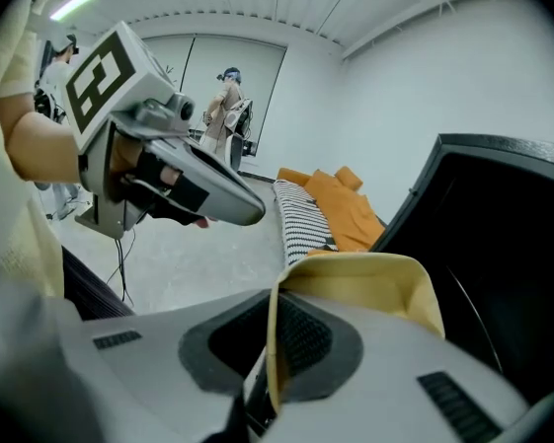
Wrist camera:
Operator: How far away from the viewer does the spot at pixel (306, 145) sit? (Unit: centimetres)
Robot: 247.8 centimetres.
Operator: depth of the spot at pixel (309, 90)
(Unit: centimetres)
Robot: 198.4 centimetres.
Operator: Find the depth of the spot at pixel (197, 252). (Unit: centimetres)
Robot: 105.4 centimetres.
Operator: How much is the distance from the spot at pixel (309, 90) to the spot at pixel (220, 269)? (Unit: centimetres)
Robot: 292.8 centimetres.
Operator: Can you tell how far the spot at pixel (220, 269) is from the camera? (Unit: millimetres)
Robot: 1007 millimetres.
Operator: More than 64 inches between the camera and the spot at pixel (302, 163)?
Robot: Yep.
